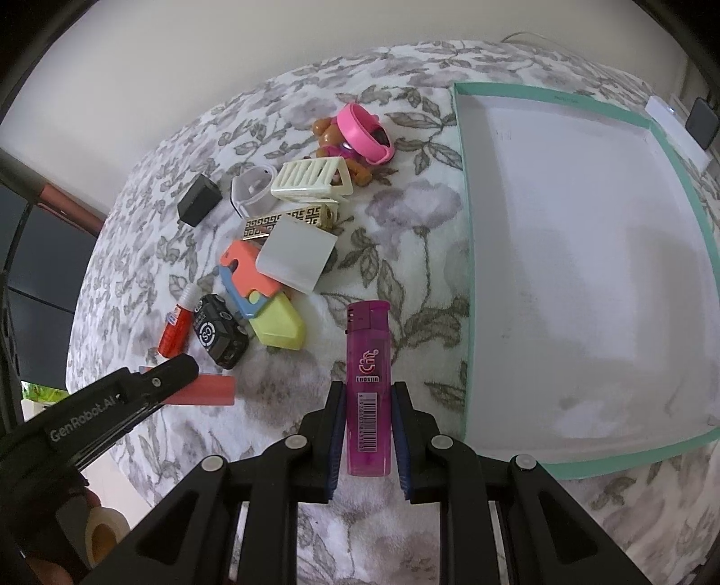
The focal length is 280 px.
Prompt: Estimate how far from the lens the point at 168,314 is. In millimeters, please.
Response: 244 millimeters

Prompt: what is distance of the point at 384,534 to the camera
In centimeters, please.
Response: 13.3 centimeters

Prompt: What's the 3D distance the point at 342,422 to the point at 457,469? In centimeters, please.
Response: 4.6 centimeters

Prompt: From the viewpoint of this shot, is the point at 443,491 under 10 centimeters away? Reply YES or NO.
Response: YES

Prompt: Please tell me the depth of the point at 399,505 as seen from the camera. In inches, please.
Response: 5.4 inches

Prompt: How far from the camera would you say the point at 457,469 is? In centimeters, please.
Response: 6.3 centimeters

